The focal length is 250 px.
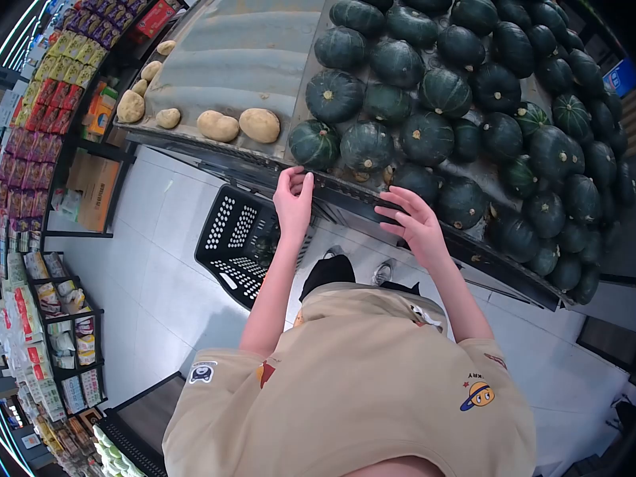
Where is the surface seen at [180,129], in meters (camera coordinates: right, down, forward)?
(-0.389, -0.318, 0.571)

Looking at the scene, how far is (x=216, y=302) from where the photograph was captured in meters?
1.58

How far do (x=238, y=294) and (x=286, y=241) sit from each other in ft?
1.97

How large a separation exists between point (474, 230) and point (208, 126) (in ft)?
2.05

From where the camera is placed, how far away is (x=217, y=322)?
62.41 inches

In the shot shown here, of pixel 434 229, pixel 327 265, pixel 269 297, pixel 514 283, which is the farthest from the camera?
pixel 327 265

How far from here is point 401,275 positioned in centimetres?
133.7

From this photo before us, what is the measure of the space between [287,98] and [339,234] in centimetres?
102.9

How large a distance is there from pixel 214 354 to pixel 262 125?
0.43 metres

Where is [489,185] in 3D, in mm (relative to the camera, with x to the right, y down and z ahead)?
(341, -107, 389)

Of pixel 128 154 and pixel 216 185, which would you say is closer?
pixel 216 185

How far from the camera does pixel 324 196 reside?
0.54 metres

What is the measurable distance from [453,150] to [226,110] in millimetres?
511

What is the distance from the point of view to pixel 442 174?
0.42 meters

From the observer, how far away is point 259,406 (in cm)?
19.1

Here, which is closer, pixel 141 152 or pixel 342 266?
pixel 342 266

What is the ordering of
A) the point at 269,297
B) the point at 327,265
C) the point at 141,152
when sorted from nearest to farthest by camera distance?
the point at 269,297 → the point at 327,265 → the point at 141,152

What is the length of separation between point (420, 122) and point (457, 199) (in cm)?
14.3

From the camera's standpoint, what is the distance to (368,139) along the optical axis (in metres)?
0.36

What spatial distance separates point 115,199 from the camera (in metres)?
1.90

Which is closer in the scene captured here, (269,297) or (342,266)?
(269,297)

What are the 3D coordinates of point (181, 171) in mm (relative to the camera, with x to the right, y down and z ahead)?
(-1104, -558, 1710)

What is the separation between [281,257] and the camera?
382mm
